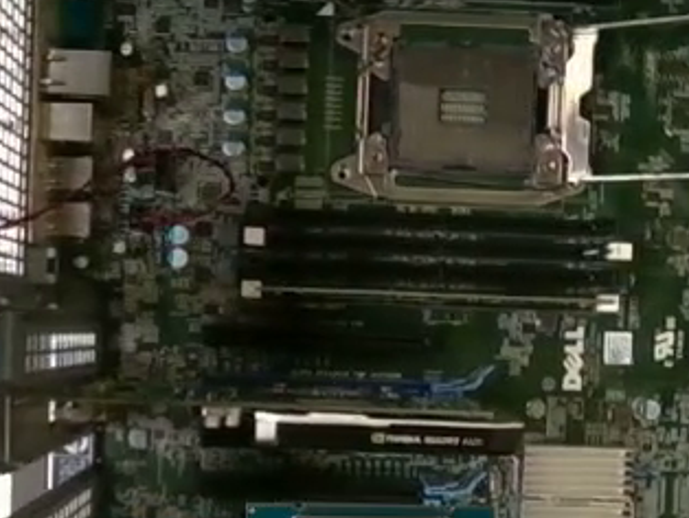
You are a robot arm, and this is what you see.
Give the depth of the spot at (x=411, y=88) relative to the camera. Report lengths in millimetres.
362 millimetres
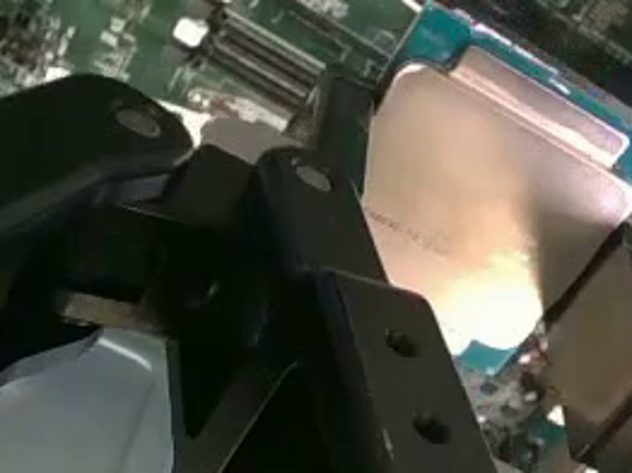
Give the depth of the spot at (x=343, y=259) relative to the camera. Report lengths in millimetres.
99 millimetres
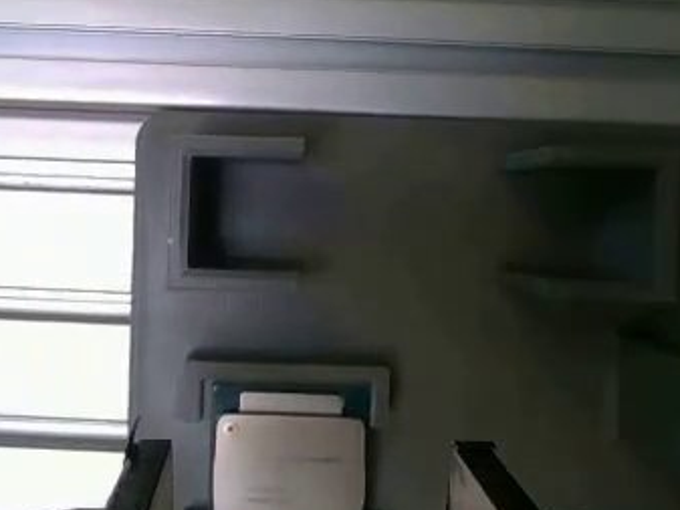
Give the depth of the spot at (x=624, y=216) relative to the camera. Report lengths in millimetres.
223 millimetres
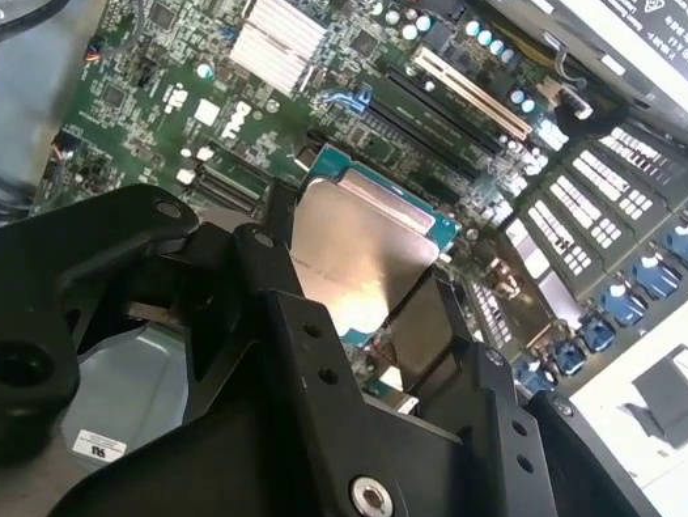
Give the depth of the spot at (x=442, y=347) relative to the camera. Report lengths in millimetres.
127 millimetres
